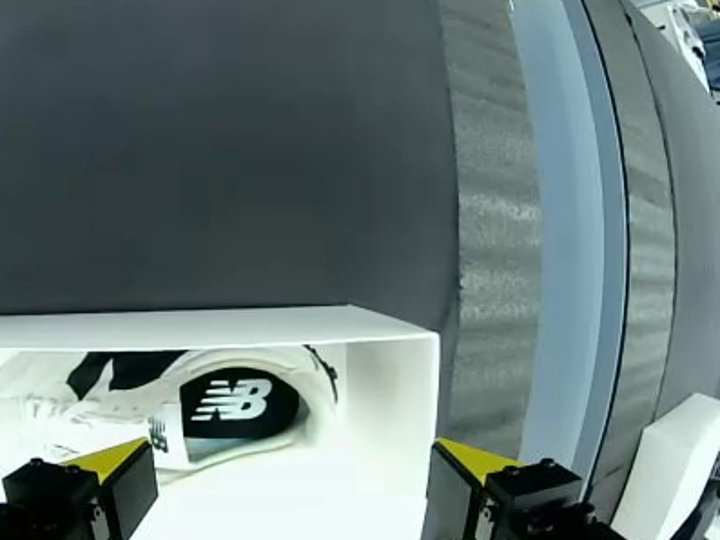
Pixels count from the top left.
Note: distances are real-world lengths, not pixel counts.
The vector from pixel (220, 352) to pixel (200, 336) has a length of 26 mm.
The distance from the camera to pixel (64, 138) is 241 mm.
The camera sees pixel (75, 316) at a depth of 236 mm.
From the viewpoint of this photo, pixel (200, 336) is 191 mm away.
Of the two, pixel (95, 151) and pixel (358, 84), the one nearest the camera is pixel (95, 151).
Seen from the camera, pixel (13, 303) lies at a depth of 225 mm.
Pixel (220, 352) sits 213 mm from the camera.
